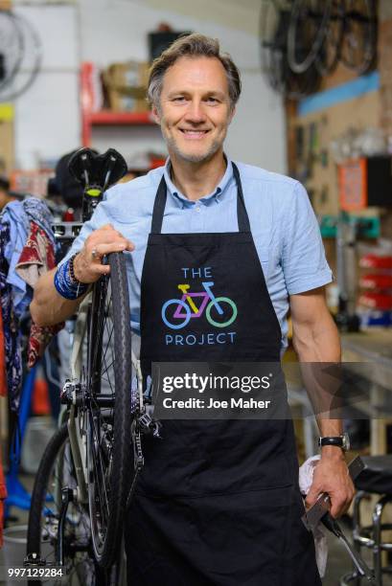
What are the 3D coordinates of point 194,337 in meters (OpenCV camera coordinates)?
(0.00, 0.10, 2.10)

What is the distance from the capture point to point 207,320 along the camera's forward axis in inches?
82.7

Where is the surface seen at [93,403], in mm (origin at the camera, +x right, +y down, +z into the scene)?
(-222, 239, 2113)

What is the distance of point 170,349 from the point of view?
2.12 m

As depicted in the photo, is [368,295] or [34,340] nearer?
[34,340]

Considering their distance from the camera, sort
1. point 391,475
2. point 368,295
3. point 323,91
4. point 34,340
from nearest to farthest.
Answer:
point 34,340 → point 391,475 → point 368,295 → point 323,91

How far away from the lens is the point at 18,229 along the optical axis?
2.74 meters

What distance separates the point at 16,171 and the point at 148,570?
650 centimetres

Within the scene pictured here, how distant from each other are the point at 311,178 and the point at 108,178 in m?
5.65

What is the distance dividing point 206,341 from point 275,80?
22.4ft

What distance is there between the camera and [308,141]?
833cm

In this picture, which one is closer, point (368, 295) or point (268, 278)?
point (268, 278)

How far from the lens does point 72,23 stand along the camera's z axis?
8.66 meters

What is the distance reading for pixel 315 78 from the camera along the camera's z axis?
26.2 feet

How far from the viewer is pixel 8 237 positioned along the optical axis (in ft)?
9.00

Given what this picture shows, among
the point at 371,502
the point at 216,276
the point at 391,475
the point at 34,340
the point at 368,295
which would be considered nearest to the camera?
the point at 216,276

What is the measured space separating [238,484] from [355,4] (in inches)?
211

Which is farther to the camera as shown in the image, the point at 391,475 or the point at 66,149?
the point at 66,149

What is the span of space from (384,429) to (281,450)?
2.20m

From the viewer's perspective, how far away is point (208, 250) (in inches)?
83.0

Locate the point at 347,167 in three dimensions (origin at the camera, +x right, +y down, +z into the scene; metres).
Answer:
(0.95, -0.79, 6.13)

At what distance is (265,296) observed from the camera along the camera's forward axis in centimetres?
213

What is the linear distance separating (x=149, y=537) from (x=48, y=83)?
705 centimetres
